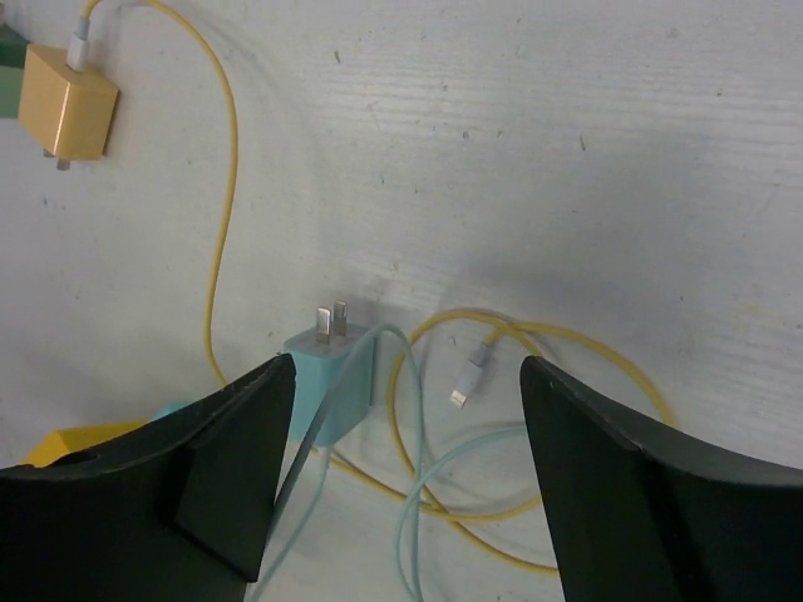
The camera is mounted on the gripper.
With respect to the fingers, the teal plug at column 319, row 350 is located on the left.
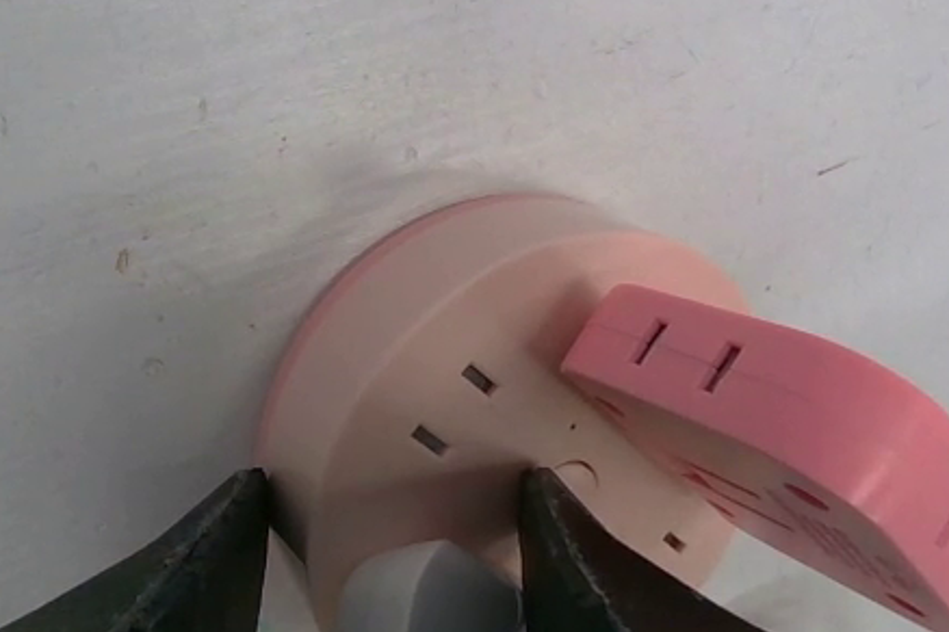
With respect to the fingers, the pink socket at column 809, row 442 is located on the right.
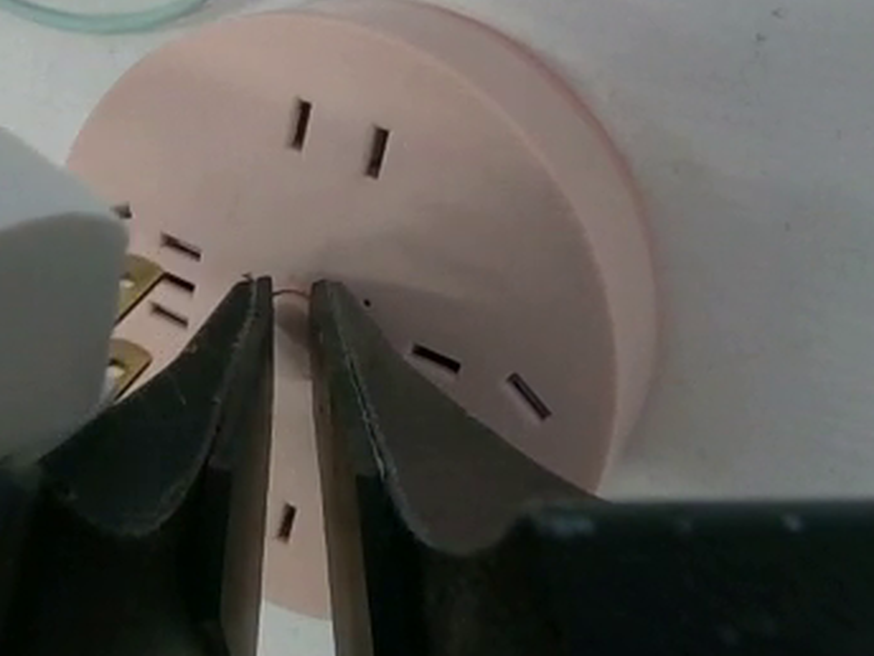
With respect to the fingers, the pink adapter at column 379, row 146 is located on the right.
